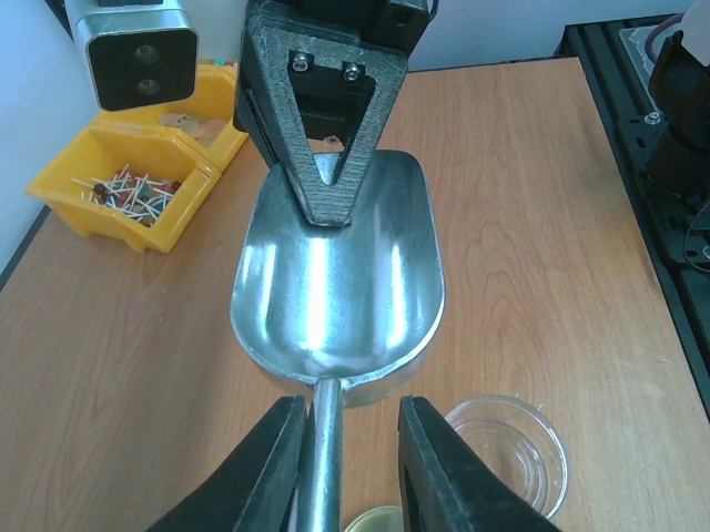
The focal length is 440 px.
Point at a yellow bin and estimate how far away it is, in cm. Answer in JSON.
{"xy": [104, 146], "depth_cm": 54.4}
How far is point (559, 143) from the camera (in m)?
0.493
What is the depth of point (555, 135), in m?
0.502
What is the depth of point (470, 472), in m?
0.061
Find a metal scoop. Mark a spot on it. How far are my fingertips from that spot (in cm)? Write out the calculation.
Where the fingertips would meet: pixel (354, 424), depth ≈ 9.5 cm
Metal scoop: pixel (338, 307), depth ≈ 14.6 cm
Ahead = object depth − fingertip depth = 14.6 − 9.5 = 5.1 cm
Right of the fingertips ≈ -0.5 cm
Down from the fingertips ≈ -2.1 cm
Distance = √(ahead² + right² + down²) = √(5.1² + (-0.5)² + (-2.1)²) = 5.5 cm
